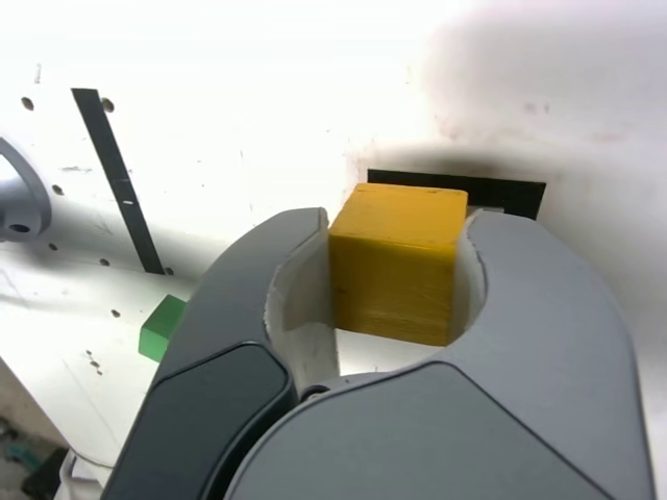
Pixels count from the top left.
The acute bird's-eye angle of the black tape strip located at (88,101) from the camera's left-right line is 87°.
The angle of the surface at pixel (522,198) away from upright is 90°.
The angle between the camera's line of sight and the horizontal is 51°.
